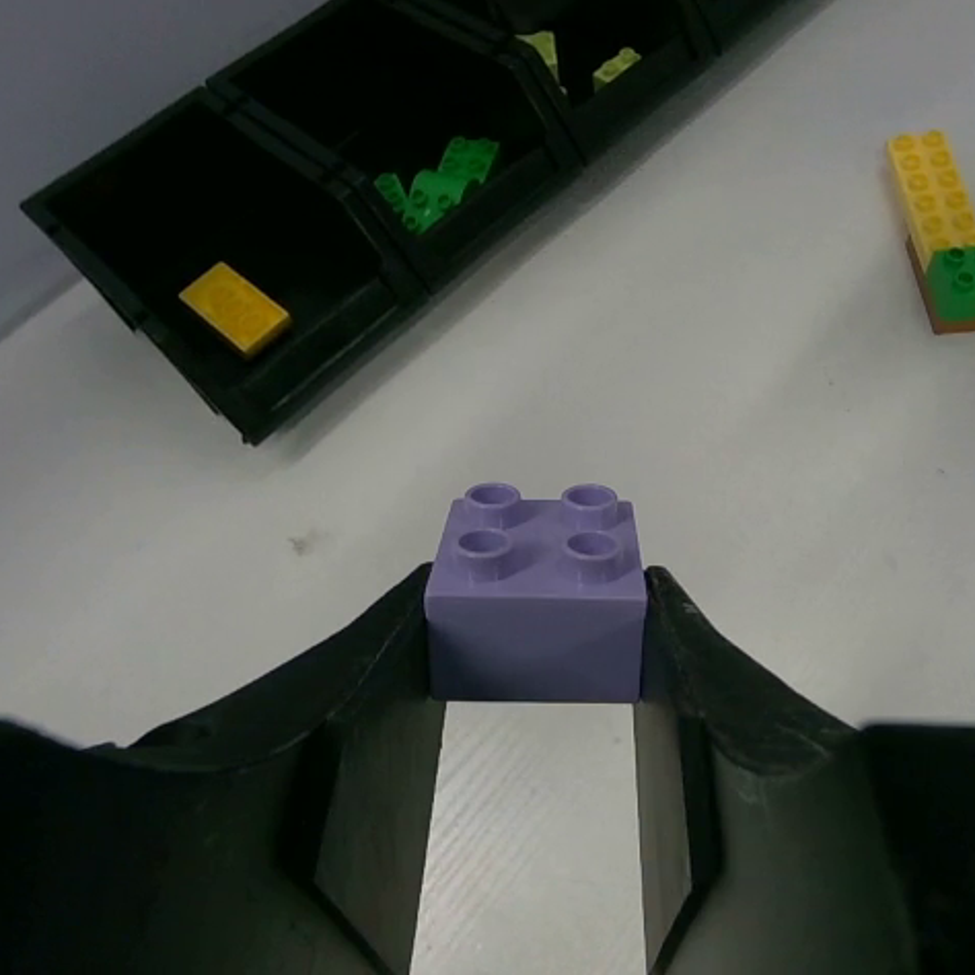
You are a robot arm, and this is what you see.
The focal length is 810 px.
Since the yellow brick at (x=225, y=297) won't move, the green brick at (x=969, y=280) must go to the left in the image to meet it.
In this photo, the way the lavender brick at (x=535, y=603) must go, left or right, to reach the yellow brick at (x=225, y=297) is left.
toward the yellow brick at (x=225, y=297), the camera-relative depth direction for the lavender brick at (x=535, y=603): farther
